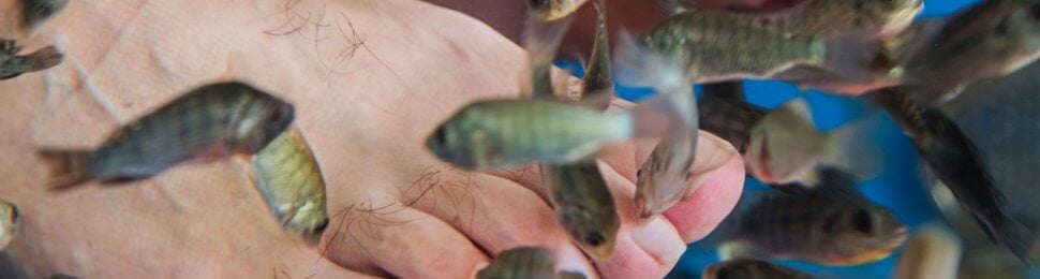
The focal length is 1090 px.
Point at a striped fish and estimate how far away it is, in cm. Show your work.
Position in the image: (177, 135)
Endpoints: (50, 174), (291, 105)
Apparent span = sqrt((291 - 50)^2 + (174 - 105)^2) = 251 px
Real span ≈ 6.3 cm
Depth = focal length * real span / apparent span = 1090 * 6.3 / 251 = 27.4 cm
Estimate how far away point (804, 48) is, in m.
0.344
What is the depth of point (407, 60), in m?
0.392
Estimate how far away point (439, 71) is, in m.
0.390
